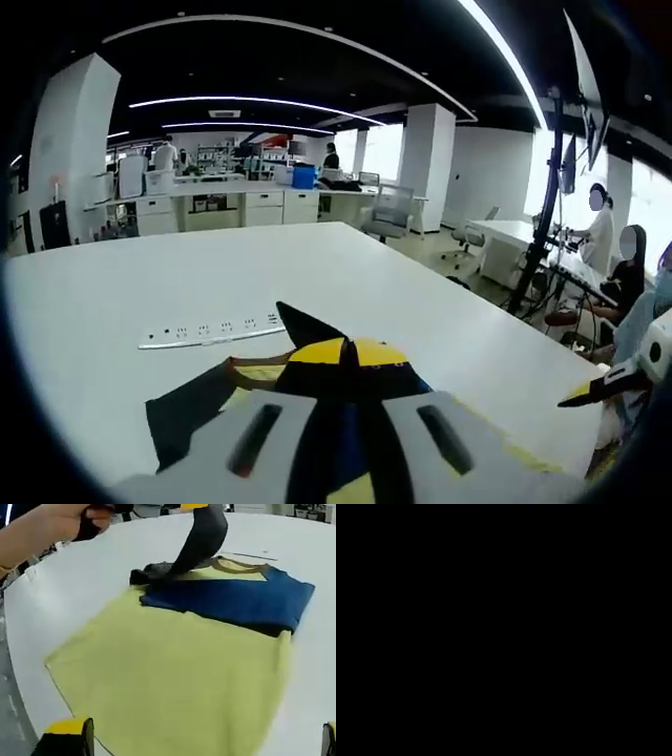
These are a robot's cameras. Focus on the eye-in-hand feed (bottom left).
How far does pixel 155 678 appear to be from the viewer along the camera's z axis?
0.244 m

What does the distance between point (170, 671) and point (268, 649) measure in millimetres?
127

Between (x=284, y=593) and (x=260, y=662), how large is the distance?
0.148m

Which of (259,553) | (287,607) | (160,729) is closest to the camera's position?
(160,729)

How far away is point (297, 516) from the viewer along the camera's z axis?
11.108ft

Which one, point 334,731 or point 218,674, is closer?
point 334,731

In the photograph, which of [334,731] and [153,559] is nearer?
[334,731]

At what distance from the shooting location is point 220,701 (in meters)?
0.196

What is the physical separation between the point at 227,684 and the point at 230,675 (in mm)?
13

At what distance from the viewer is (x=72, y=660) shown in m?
0.313

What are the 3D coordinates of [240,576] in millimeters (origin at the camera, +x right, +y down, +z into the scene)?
(141, -107, 371)

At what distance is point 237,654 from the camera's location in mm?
236

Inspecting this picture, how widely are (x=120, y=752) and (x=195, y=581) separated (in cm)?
33.0

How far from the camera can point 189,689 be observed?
21.8 cm

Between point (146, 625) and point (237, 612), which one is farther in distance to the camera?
point (146, 625)

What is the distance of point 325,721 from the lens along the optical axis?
0.138 metres

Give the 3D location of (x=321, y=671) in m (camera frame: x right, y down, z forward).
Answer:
(0.176, 0.049, 0.181)

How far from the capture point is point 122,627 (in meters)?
0.344

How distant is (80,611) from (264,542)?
0.540 m

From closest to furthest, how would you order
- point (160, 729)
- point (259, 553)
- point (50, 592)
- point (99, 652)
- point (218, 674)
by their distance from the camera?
point (160, 729) → point (218, 674) → point (99, 652) → point (259, 553) → point (50, 592)

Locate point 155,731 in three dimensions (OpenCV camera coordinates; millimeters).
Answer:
(-16, 105, 190)

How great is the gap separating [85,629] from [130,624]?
3.95 inches

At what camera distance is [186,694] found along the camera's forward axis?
21.4 cm
